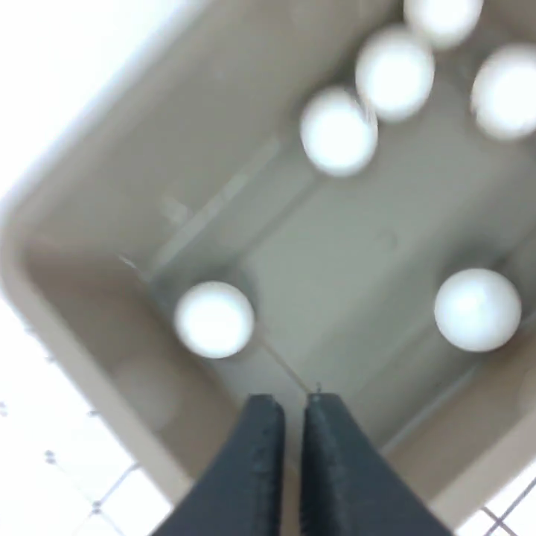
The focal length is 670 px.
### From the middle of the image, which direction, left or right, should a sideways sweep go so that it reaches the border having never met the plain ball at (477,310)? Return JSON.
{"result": "left"}

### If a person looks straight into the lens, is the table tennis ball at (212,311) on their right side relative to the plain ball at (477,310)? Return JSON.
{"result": "yes"}

